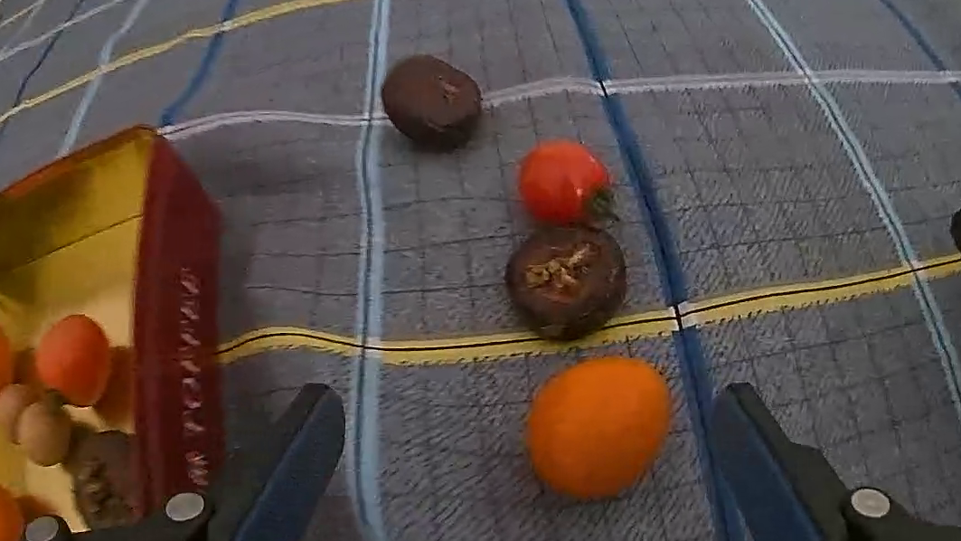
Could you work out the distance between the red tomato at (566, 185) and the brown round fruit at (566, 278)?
It's about 3.2 centimeters.
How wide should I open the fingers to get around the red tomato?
About 3.0 centimeters.
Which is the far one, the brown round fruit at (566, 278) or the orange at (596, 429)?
It's the brown round fruit.
